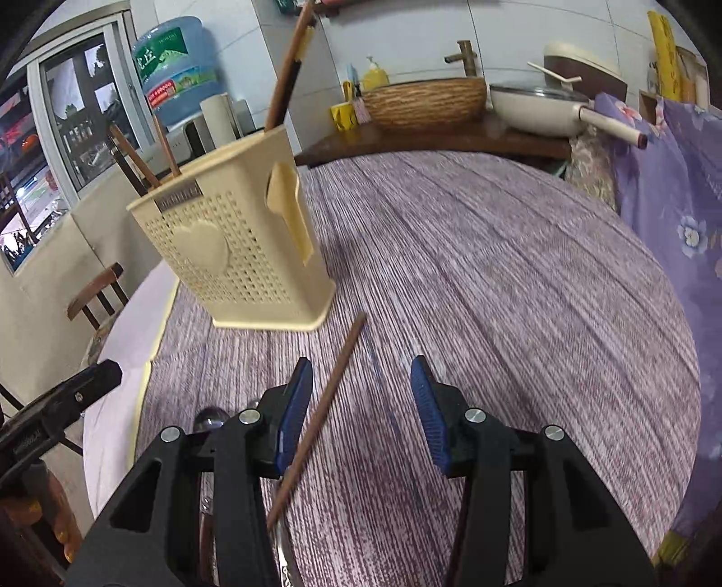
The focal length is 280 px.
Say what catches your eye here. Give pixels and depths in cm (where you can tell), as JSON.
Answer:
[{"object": "woven basin", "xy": [424, 102], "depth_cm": 56.2}, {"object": "loose brown chopstick", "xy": [325, 411], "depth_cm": 17.4}, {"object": "pan", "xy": [537, 109], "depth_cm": 42.7}, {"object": "purple floral cloth", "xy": [677, 190]}]

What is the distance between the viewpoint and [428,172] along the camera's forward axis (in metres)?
0.424

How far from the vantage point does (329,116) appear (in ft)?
3.003

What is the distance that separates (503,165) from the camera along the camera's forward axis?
0.391 metres

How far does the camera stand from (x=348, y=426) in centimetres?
16.4

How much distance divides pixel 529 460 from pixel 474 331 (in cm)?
14.0

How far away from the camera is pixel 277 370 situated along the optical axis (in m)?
0.210

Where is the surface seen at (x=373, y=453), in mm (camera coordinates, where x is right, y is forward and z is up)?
(8, 148, -97)

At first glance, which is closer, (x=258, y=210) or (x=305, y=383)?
(x=305, y=383)

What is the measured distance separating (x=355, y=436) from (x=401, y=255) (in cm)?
17.6

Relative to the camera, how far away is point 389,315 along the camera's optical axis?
0.738 ft

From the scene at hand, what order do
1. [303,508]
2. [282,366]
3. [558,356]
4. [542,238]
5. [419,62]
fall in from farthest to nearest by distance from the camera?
[419,62] → [542,238] → [282,366] → [558,356] → [303,508]

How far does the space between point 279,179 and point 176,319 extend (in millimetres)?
242

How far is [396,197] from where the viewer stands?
375mm

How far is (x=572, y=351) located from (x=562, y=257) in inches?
4.34

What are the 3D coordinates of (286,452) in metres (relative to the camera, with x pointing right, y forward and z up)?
(-0.022, 0.071, -0.048)

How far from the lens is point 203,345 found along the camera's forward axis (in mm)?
249
